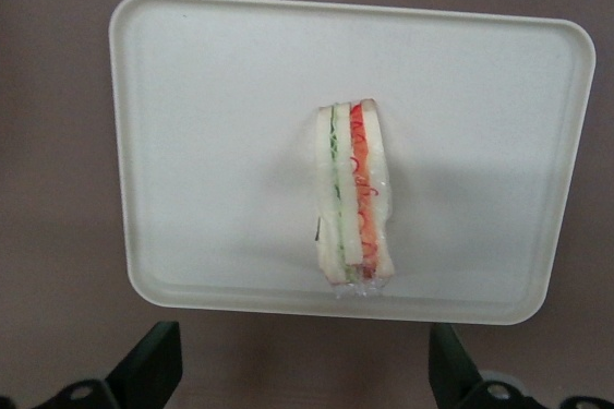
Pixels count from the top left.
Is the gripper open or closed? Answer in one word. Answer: Open
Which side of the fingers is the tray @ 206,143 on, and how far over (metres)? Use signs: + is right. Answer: -0.098
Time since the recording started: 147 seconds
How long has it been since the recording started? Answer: It has been 147 seconds since the recording started.
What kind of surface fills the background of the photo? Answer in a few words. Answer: A plain brown surface
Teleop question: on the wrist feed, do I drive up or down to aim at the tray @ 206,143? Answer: up
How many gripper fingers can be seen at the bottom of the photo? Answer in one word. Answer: Two
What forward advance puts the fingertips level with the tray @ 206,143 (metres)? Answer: 0.203
